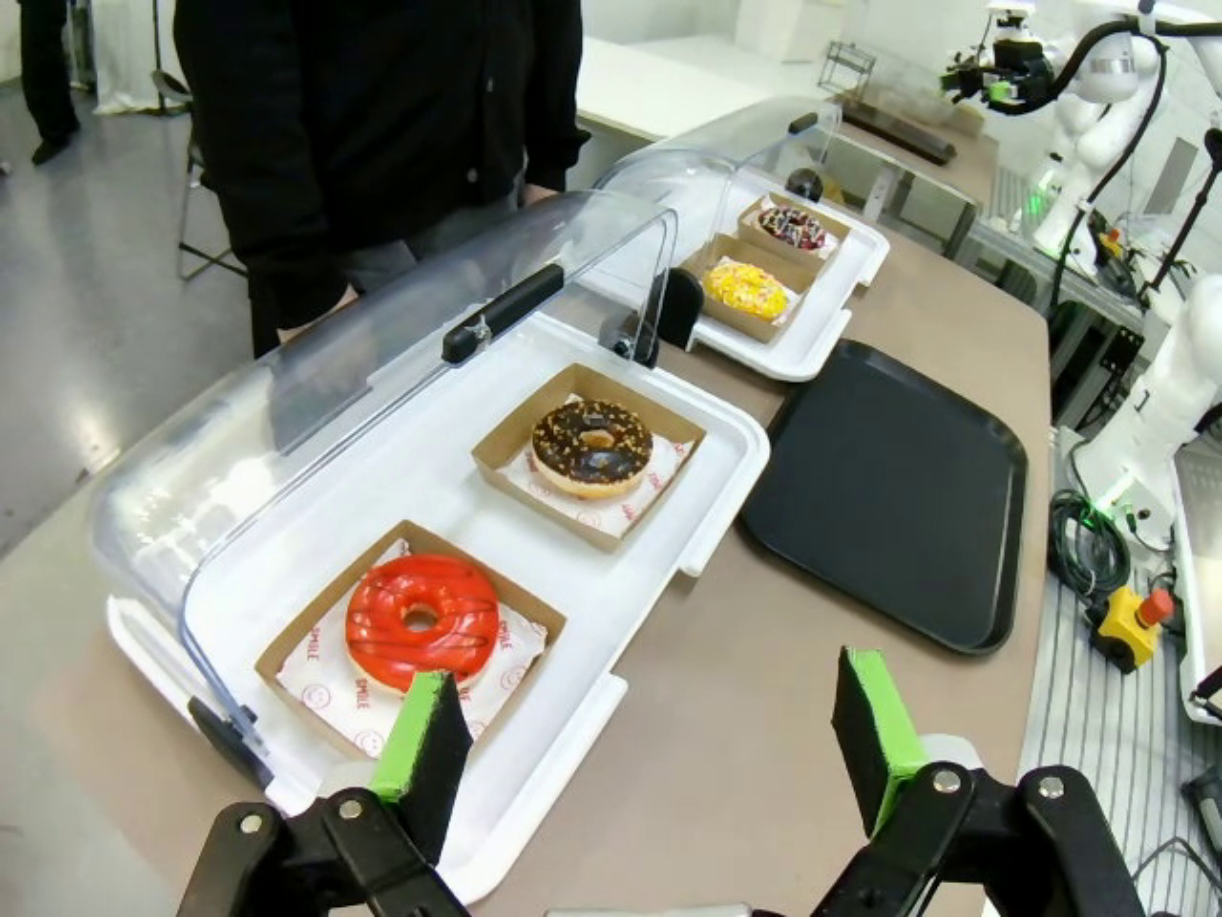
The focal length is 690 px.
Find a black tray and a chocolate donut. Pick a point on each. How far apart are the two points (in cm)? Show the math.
Black tray: at (888, 491), depth: about 59.9 cm
Chocolate donut: at (592, 447), depth: about 52.4 cm
Offset across the image: about 26.8 cm
Depth offset = 59.9 - 52.4 = 7.5 cm
Distance = sqrt(offset across the image^2 + depth offset^2) = sqrt(26.8^2 + 7.5^2) = 27.8 cm
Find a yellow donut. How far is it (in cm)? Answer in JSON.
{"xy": [739, 285], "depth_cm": 72.3}
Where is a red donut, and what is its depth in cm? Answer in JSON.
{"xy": [440, 587], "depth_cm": 40.3}
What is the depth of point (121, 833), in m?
0.294
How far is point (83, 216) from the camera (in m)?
2.016
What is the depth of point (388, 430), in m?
0.530
